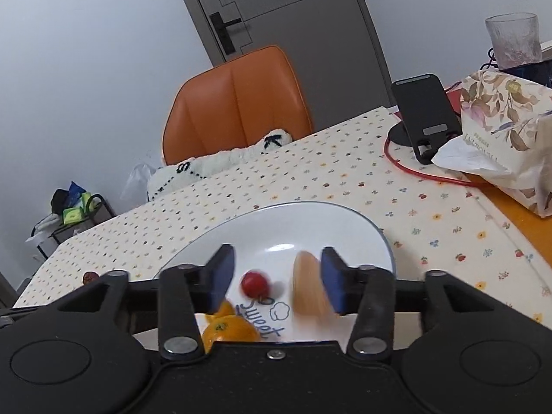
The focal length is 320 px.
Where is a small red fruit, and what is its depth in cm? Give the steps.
Pixel: (253, 285)
Edge pixels: (240, 284), (269, 284)
Span in the image = 269 - 240 = 29 px
True span: about 2.2 cm
Depth = focal length * true span / span in the image = 320 * 2.2 / 29 = 24.3 cm
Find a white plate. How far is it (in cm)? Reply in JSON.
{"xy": [267, 238], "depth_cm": 28.4}
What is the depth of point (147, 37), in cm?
150.1
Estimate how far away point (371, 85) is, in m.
1.689
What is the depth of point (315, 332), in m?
0.190
